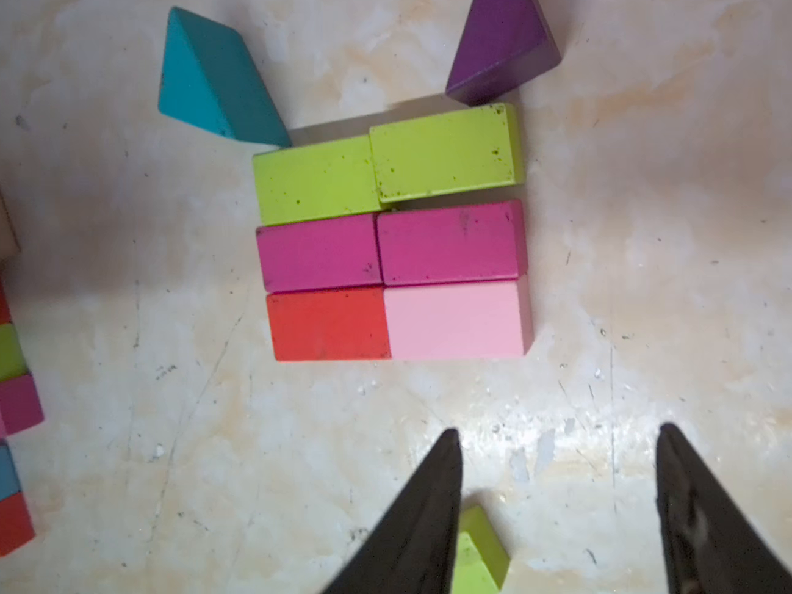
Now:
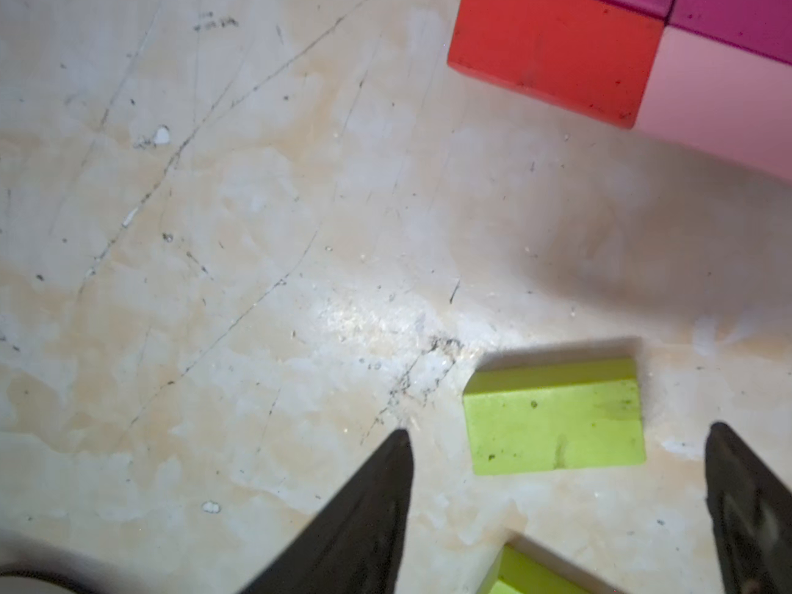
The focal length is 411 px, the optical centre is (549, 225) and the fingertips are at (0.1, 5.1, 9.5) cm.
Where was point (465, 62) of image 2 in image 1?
[285, 356]
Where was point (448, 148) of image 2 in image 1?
[311, 398]
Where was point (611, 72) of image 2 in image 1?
[365, 330]
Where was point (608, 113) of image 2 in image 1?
[374, 355]
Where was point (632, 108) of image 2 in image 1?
[385, 347]
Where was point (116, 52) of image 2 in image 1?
[123, 408]
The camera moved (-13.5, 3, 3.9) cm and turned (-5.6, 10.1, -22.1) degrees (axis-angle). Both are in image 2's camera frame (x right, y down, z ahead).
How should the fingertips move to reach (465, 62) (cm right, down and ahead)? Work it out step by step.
In image 1: (285, 356)
Lens distortion: small
With the camera's turn undone = (285, 356) rotated by (5.6, -10.1, 22.1) degrees = (147, 193)
Shift in x = 147 − 465 = -318 px
Pixels from centre = 147 − 549 = -402 px
Depth = (focal length × move right − pixels from centre × move ahead) / shift = (411 × (-13.5) − (-402) × 3.9) / (-318) = (-5548.5 − (-1567.8)) / (-318) = -3980.7 / (-318) = 12.5 cm
Right of the camera ≈ -2.6 cm
Down from the camera ≈ -4.6 cm
From the fingertips = (right, down, depth) − fingertips = (-2.6, -4.6, 12.5) − (0.1, 5.1, 9.5) = (-2.7, -9.7, 3.0) cm
Between the fingers? no
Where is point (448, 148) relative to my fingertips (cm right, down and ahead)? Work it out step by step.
In image 1: (311, 398)
Lens distortion: small
With the camera's turn undone = (311, 398) rotated by (5.6, -10.1, 22.1) degrees = (163, 247)
Shift in x = 163 − 448 = -285 px
Pixels from centre = 163 − 549 = -386 px
Depth = (focal length × move right − pixels from centre × move ahead) / shift = (411 × (-13.5) − (-386) × 3.9) / (-285) = (-5548.5 − (-1505.4)) / (-285) = -4043.1 / (-285) = 14.2 cm
Right of the camera ≈ -3.5 cm
Down from the camera ≈ -2.5 cm
From the fingertips = (right, down, depth) − fingertips = (-3.5, -2.5, 14.2) − (0.1, 5.1, 9.5) = (-3.6, -7.6, 4.7) cm
Between the fingers? no
